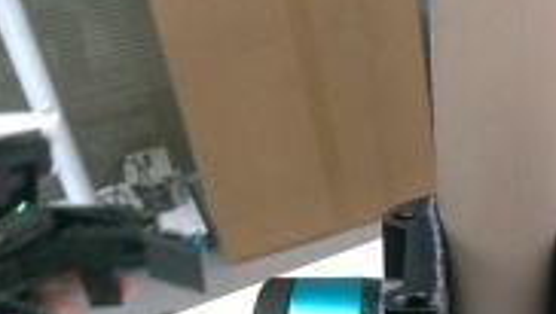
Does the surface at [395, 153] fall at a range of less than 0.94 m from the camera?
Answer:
No.
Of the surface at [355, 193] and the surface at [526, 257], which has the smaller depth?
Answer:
For the surface at [355, 193] versus the surface at [526, 257], closer to the camera is the surface at [526, 257].
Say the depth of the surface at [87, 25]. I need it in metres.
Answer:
The surface at [87, 25] lies at roughly 2.51 m from the camera.
